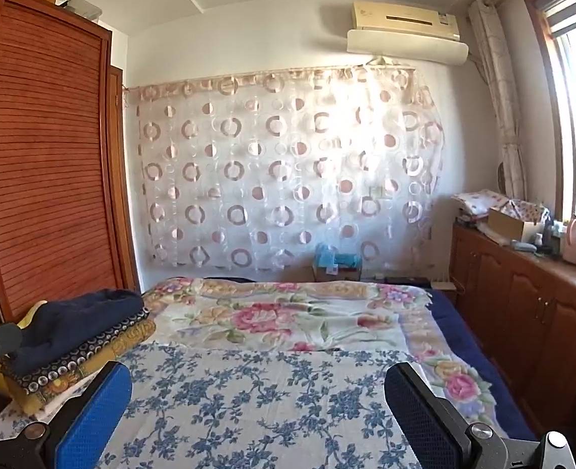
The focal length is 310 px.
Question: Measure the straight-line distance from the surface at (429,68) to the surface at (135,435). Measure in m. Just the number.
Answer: 2.47

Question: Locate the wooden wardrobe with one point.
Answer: (9,161)

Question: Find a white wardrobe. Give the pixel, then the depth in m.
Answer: white wardrobe not found

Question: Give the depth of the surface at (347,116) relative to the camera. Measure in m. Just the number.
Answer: 2.02

